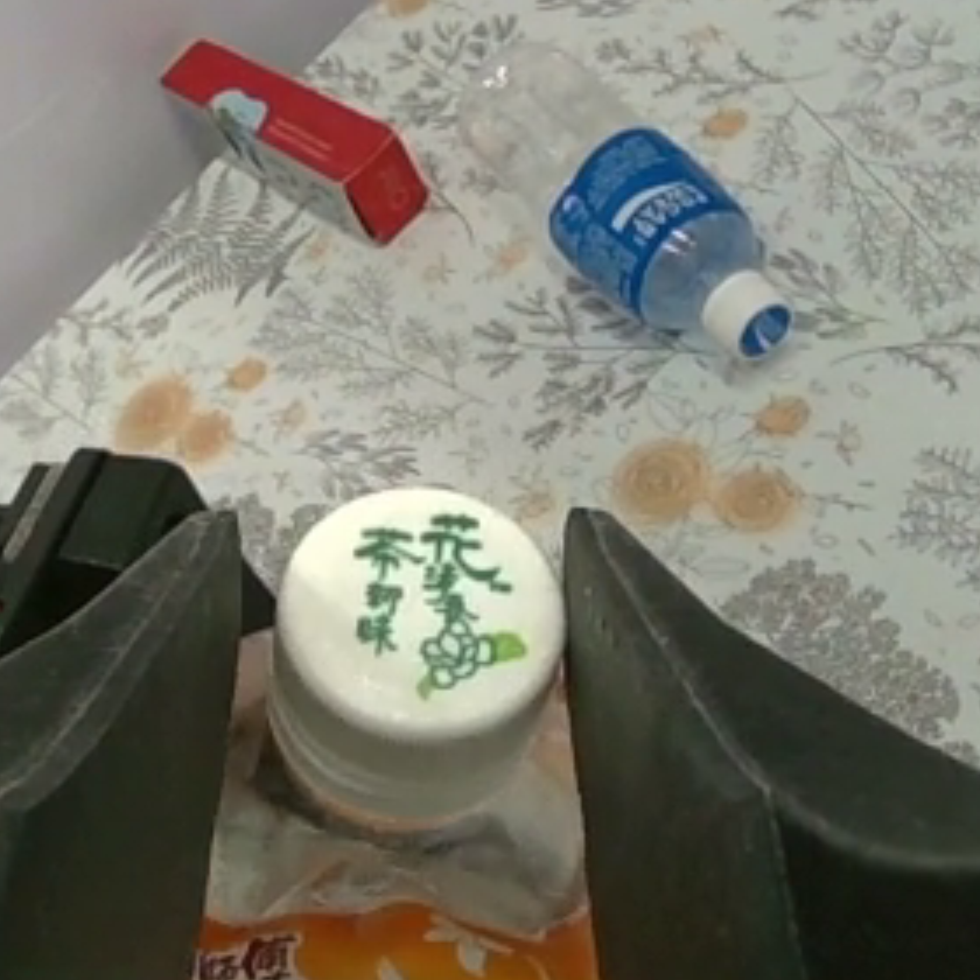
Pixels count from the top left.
**Getting the blue-labelled bottle to the white cap at (x=421, y=607) means moving it which way on screen, right or left? Answer in JSON.**
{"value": "left"}

**camera-relative depth of the red box at (x=320, y=152) versus the white cap at (x=421, y=607): farther or closer? Answer in JSON.**
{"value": "farther"}

**Is the red box at (x=320, y=152) too wide for a parallel gripper with a 9.3 cm stroke? Answer in JSON.**
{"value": false}

**What horizontal direction, left or right, takes the red box at (x=320, y=152) to the blue-labelled bottle in this picture? Answer in JSON.**
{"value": "right"}

**In camera depth, does carrying the white cap at (x=421, y=607) to the blue-labelled bottle take it farther from the lens or closer to the lens? Answer in JSON.**
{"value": "farther"}

**Down or up in the picture: which way must the blue-labelled bottle go to end up at the white cap at (x=421, y=607)? Answer in JSON.**
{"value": "down"}

**To drag the red box at (x=320, y=152) across to the white cap at (x=421, y=607), does it go up or down in the image? Answer in JSON.**
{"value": "down"}

